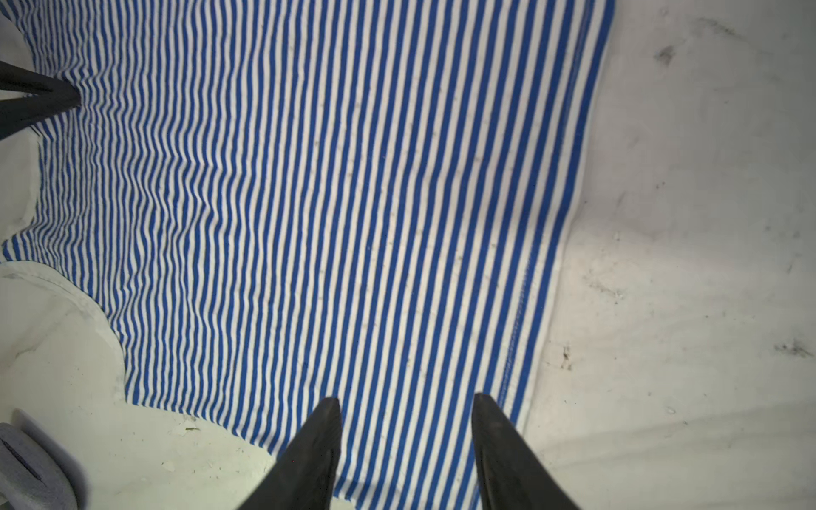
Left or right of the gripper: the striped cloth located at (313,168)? left
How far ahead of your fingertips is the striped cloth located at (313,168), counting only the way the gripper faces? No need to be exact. about 14 cm
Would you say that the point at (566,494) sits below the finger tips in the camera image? yes
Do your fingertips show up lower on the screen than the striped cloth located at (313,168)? yes
